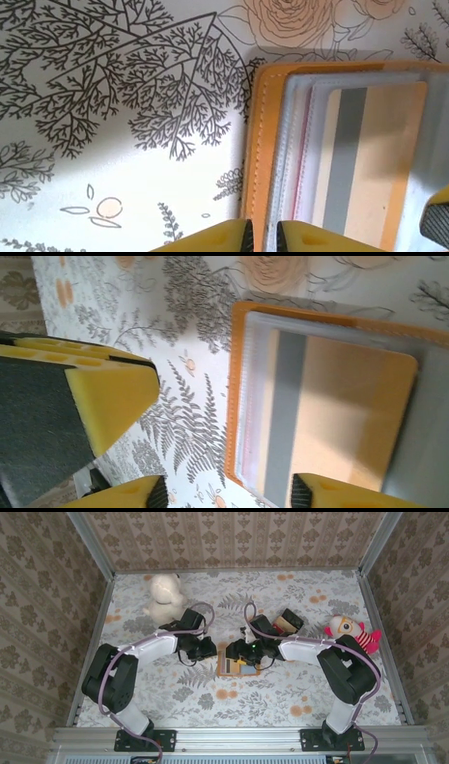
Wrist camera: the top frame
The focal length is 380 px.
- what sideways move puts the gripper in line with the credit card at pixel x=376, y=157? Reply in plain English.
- The lateral move that lines the hand up with the credit card at pixel x=376, y=157 is 4.6 cm to the right.
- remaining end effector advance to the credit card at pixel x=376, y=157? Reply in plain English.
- Measured along the approach axis, the fingertips are short of the credit card at pixel x=376, y=157 by 5.9 cm.
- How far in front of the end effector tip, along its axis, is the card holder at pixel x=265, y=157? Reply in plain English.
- To be level with the card holder at pixel x=265, y=157, the gripper must still advance 3.7 cm.
